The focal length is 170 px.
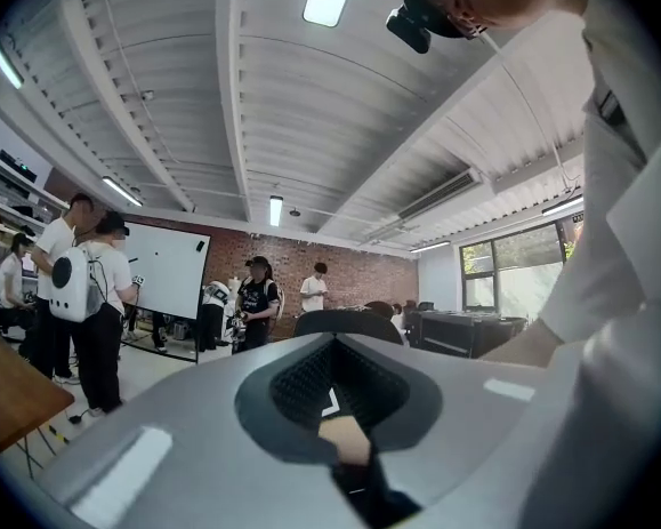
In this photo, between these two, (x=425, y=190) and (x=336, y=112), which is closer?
(x=336, y=112)

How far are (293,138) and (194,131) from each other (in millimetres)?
1511

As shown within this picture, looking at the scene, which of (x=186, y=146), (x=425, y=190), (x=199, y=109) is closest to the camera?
(x=199, y=109)

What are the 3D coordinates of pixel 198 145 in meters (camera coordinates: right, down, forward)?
(-2.052, -1.807, 1.870)

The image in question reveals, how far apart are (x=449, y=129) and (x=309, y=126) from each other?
1.782m

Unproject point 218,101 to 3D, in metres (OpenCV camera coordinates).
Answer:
(-1.350, -1.957, 1.302)

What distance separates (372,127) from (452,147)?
118.1 centimetres

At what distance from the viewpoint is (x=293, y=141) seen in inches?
77.86

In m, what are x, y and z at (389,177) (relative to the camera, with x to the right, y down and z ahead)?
(0.994, -1.414, 2.554)

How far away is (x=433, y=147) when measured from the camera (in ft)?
6.195

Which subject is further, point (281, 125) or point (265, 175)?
point (265, 175)

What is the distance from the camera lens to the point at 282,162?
7.698 feet

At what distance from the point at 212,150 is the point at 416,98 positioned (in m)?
2.903

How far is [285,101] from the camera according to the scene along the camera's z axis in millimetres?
1413

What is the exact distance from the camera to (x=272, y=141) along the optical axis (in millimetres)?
1951

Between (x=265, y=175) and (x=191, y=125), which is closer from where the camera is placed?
(x=191, y=125)

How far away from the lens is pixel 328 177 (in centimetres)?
269.4

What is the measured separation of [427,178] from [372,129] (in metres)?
1.347

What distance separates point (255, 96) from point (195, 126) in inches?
41.93

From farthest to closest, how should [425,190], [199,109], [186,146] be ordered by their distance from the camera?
[425,190]
[186,146]
[199,109]

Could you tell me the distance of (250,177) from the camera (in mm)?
2623

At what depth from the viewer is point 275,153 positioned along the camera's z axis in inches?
85.40

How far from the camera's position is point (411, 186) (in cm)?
273.4
